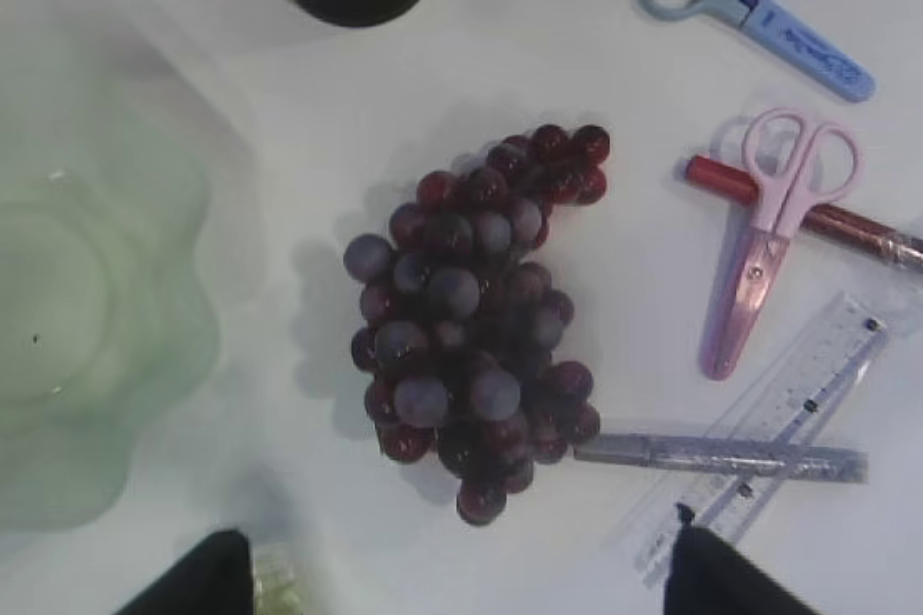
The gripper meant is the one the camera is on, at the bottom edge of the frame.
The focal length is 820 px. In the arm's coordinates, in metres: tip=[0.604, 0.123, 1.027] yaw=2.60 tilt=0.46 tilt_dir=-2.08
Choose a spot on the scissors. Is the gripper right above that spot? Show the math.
Scissors: pixel (818, 62)
Going straight down, the gripper lands at: (461, 500)
Offset right in the picture ≈ 0.166 m
Offset up in the picture ≈ 0.201 m
Picture right, in the arm's axes = (cos(yaw), sin(yaw)) = (cos(2.60), sin(2.60)) = (-0.857, 0.516)
Picture up, in the arm's axes = (-sin(yaw), cos(yaw)) = (-0.516, -0.857)
Move = offset right × picture right + offset up × picture up = 0.166 × (-0.857, 0.516) + 0.201 × (-0.516, -0.857) = (-0.246, -0.087) m
Target = tip + move = (0.604, 0.123) + (-0.246, -0.087) = (0.358, 0.036) m
Distance to move = √((-0.246)² + (-0.087)²) = 0.261 m
Lined up (within 0.02 m)? 0.261 ≥ 0.02, so no
